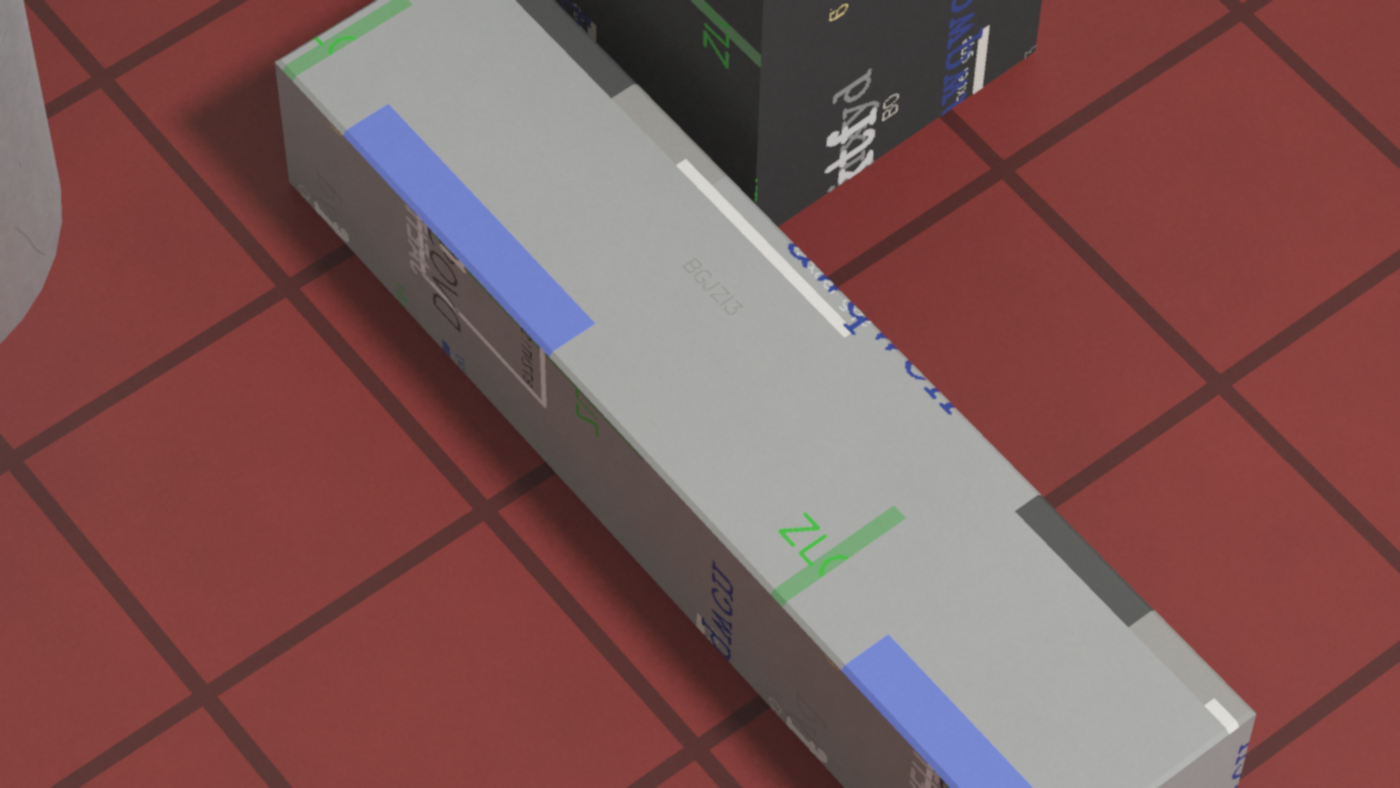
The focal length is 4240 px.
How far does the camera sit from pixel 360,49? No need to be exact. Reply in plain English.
70 cm.
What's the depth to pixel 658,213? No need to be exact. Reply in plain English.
The camera is 69 cm from pixel 658,213.
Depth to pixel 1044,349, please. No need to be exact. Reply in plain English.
The depth is 72 cm.
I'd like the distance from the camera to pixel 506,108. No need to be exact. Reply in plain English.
It's 70 cm away.
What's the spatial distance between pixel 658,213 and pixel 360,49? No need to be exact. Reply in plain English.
The distance is about 6 cm.
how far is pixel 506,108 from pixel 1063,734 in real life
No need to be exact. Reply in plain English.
Around 14 cm, point to point.
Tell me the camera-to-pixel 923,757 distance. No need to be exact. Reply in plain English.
Its depth is about 63 cm.
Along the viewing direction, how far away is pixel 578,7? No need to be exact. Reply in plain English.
Roughly 73 cm from the viewpoint.
